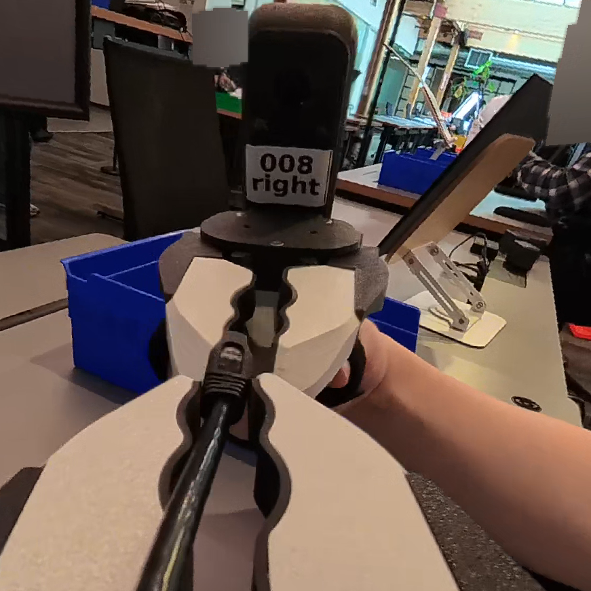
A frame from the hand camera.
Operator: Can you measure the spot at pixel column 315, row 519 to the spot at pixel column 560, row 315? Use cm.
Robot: Best guess: 244.7 cm.
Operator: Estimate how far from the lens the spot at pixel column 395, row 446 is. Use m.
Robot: Approximately 0.353 m.
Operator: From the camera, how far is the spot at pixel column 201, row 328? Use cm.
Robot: 17.6 cm from the camera.
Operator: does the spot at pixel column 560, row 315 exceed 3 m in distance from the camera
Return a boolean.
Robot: false
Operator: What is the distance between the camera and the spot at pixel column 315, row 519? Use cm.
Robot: 8.1 cm or so.
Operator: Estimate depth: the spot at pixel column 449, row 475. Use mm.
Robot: The depth is 351 mm.
